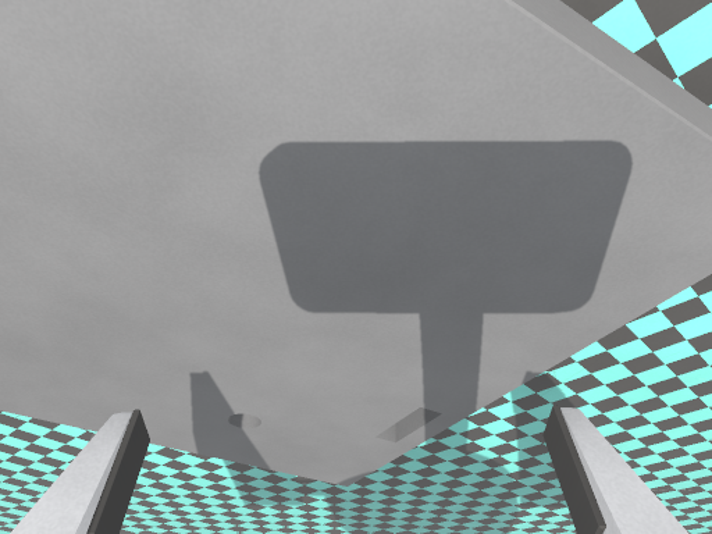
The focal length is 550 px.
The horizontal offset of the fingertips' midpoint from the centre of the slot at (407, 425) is 0.07m.
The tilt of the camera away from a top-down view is 50 degrees.
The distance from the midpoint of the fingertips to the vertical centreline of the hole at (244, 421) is 0.08m.
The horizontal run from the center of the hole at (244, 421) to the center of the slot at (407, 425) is 0.06m.
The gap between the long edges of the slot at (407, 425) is 0.01m.
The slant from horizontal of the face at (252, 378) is 0 degrees.
